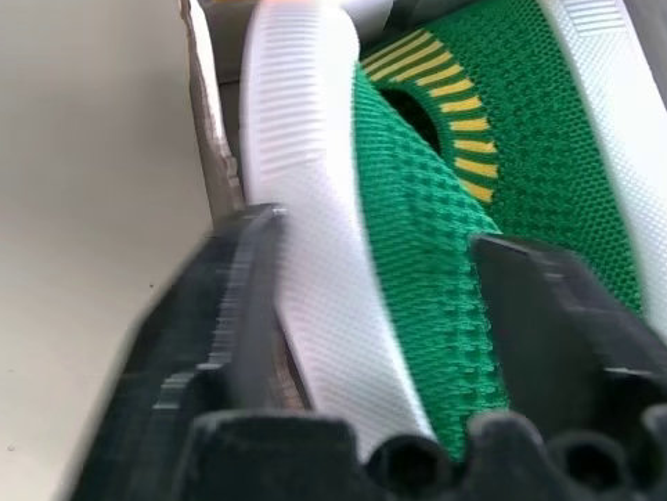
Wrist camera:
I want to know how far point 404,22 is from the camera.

About 14.5cm

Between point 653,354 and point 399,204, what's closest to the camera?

Point 653,354

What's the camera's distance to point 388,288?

About 10.6cm

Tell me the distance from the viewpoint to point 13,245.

About 14.0cm

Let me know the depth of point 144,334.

About 6.6cm

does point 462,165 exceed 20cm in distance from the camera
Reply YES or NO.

NO

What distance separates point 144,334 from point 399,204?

About 6.0cm

